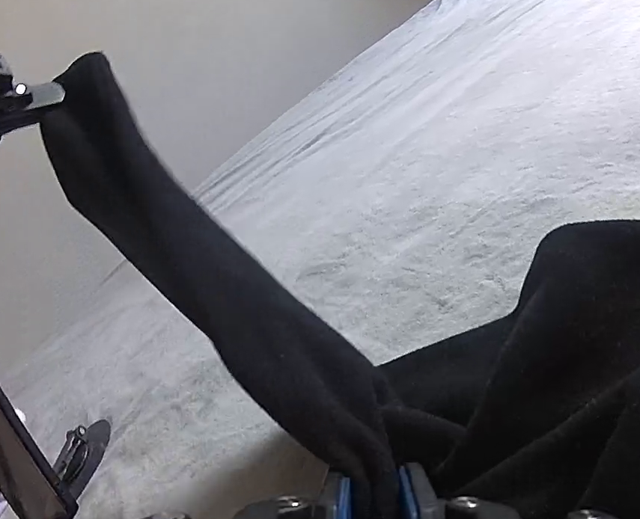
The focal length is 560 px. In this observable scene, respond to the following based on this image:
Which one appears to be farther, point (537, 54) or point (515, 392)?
point (537, 54)

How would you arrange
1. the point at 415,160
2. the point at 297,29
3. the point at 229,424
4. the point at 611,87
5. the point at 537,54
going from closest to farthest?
the point at 229,424
the point at 611,87
the point at 415,160
the point at 537,54
the point at 297,29

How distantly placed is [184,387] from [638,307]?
0.916ft

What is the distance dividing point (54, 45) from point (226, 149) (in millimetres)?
661

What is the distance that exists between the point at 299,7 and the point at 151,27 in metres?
0.526

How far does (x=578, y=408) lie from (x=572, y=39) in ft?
1.366

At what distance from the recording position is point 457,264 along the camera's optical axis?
248 mm

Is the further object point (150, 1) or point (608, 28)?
point (150, 1)

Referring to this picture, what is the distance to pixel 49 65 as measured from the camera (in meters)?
1.476

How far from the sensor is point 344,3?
1.909 metres

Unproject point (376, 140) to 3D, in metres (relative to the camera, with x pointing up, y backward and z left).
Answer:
(0.113, -0.517, -0.052)

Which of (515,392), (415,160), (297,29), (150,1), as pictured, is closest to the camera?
(515,392)

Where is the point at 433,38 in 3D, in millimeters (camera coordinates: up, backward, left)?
(387, -897, -185)

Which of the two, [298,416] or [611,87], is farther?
[611,87]

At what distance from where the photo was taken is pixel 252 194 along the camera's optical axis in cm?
70.1

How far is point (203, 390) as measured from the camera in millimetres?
315

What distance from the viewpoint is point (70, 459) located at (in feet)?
1.244

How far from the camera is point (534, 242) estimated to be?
0.221m

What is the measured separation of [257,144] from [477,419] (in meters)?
0.985

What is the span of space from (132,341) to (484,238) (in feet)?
1.305

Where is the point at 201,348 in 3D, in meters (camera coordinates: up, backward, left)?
(-0.059, -0.372, 0.081)

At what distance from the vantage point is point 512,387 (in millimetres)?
135

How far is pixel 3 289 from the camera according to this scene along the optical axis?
1.428 m
